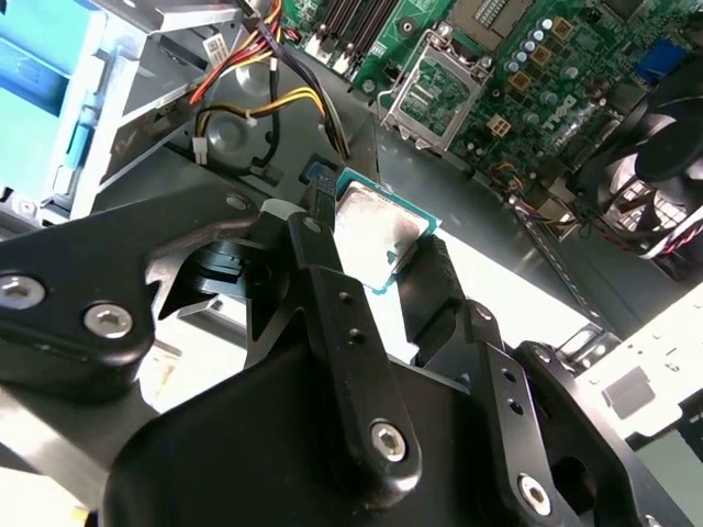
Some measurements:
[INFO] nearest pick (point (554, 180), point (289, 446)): point (289, 446)
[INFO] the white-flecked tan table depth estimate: no white-flecked tan table in this image
